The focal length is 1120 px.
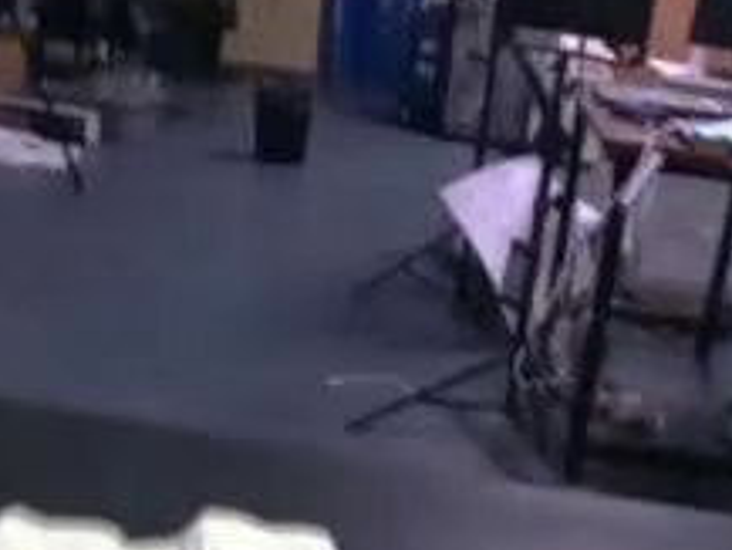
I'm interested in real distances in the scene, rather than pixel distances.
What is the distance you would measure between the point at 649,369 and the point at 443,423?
2.636 ft

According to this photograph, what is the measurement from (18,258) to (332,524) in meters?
3.243

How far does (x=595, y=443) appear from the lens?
2494 mm

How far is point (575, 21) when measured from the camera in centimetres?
214.1

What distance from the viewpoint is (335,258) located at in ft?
13.073

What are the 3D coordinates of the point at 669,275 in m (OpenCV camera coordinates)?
(1.058, 0.005, 3.838)

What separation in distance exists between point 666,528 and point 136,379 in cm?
231.7

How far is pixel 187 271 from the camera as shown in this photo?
363.3 cm

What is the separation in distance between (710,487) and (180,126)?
4.164m

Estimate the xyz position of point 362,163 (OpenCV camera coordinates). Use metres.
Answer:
(-0.005, -0.524, 5.577)

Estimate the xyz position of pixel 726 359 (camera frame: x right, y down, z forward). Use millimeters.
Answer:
(1092, 256, 3294)

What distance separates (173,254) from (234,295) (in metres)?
0.459

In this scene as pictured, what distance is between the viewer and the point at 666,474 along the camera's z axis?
97.02 inches

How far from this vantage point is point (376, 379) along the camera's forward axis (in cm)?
289.7

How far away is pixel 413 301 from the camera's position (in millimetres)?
3583

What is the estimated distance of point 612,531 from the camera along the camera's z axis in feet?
1.798

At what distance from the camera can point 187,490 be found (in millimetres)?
555
